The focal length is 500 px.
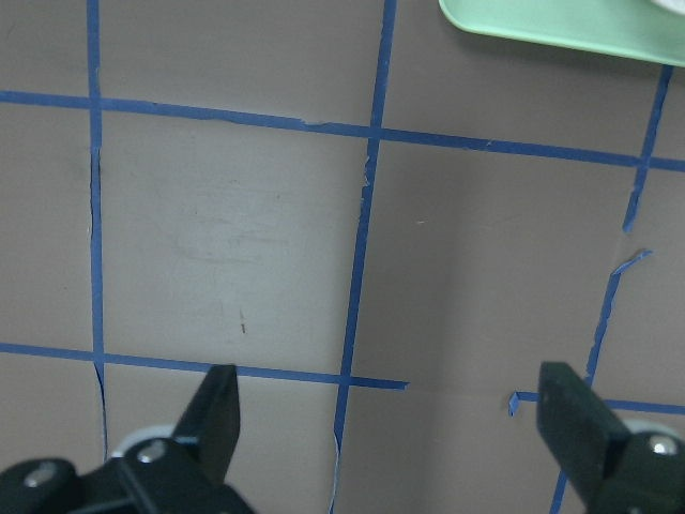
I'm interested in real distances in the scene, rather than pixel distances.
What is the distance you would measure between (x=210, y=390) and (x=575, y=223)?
16.14 inches

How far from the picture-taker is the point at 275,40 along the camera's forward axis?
1.349ft

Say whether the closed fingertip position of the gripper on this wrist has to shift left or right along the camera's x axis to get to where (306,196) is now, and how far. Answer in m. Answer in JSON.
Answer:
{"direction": "left", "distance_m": 0.051}

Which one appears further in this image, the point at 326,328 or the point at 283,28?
the point at 326,328

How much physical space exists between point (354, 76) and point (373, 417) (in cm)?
32.2

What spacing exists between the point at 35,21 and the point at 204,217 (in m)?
0.206

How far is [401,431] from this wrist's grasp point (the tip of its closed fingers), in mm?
374

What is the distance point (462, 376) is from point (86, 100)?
422 mm

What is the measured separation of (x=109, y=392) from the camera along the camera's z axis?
49.0 cm

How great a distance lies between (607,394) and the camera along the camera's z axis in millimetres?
497

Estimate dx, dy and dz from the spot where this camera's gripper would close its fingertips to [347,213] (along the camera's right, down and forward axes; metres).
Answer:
(-0.015, -0.076, 0.288)

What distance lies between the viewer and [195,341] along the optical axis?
1.565 ft

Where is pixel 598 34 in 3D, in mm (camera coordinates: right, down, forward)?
(204, -182, 412)

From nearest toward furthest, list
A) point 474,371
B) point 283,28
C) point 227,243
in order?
point 283,28
point 227,243
point 474,371

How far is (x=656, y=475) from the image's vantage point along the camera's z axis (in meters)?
0.090

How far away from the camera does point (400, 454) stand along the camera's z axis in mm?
511

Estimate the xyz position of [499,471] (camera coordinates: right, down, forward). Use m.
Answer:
(0.153, 0.224, 0.518)

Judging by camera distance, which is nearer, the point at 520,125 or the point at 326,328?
the point at 520,125

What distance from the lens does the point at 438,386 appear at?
492mm

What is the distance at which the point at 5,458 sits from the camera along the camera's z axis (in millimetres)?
508

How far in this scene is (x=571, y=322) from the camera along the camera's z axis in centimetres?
47.7

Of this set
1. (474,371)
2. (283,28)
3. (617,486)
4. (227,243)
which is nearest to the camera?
(617,486)

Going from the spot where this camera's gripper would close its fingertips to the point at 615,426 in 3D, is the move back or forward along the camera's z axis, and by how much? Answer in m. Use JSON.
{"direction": "back", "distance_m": 0.051}

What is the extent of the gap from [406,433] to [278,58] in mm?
373

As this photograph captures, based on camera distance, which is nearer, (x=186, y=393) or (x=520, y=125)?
(x=520, y=125)

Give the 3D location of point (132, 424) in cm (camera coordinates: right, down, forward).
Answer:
(-21.9, 16.9, 49.9)

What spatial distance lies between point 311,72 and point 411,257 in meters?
0.183
